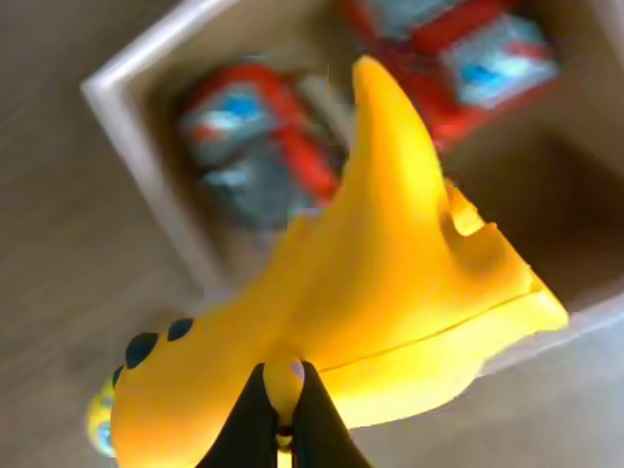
> Which is more close to camera, the yellow fish-like toy at (x=393, y=286) or the spot at pixel (x=193, y=96)?
yellow fish-like toy at (x=393, y=286)
> Give the depth of the spot at pixel (x=382, y=42) relative to the camera. In cm, please.
19.6
> Using depth, how far is the spot at pixel (x=382, y=42) from the yellow fish-like toy at (x=393, y=286) (cm)?
14.6
> How far away does the spot at pixel (x=616, y=24) sit from the point where this was shot (cm)?
14.9
